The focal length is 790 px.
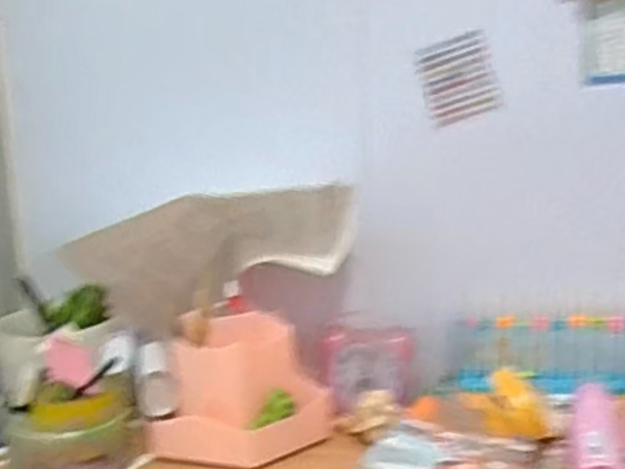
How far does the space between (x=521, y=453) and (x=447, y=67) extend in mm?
373

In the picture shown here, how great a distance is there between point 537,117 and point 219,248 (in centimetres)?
33.9

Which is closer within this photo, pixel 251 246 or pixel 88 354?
pixel 88 354

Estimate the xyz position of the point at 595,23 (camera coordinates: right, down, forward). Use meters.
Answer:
(0.252, -0.189, 0.789)

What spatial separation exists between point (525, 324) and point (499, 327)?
2.4cm

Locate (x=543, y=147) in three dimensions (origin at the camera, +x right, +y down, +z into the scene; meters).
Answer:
(0.217, -0.082, 0.817)

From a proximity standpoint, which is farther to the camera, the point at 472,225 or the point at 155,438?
the point at 472,225

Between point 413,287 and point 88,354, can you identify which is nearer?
point 88,354

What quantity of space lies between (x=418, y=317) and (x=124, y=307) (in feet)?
1.026

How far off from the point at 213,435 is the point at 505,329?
30.2cm

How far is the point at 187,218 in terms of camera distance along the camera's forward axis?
2.531 feet

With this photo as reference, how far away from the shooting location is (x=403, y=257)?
859mm

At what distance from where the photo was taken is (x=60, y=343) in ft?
2.424

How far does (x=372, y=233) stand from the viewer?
2.822 ft

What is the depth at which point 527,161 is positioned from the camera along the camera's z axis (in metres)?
0.822

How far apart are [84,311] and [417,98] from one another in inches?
16.13

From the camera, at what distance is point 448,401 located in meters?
0.779

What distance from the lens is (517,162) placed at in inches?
32.45

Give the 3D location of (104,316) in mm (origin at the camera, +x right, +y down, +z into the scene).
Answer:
(-225, 88, 835)

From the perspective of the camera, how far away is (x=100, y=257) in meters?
0.764

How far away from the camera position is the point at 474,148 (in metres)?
0.830
